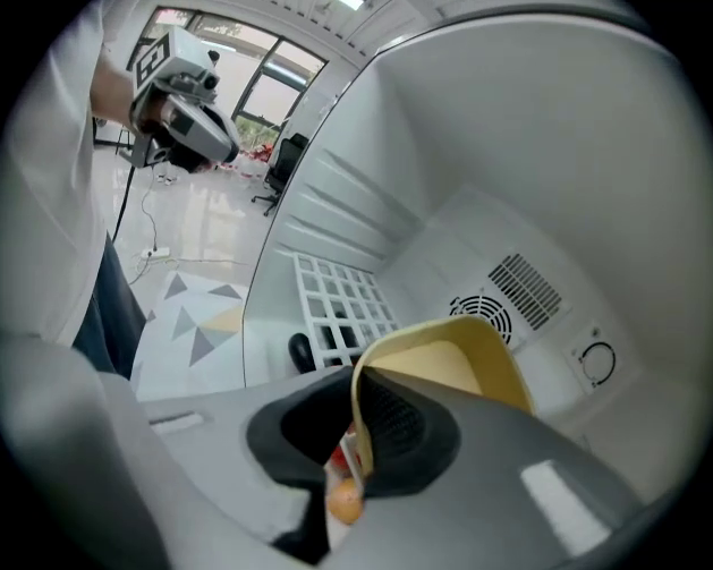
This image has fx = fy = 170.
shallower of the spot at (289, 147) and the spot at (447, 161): The spot at (447, 161)
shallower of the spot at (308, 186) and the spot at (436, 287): The spot at (308, 186)
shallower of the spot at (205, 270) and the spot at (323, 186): The spot at (323, 186)
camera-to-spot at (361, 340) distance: 7.2 in
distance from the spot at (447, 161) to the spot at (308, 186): 7.3 in
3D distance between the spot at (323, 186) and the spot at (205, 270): 80.0 in
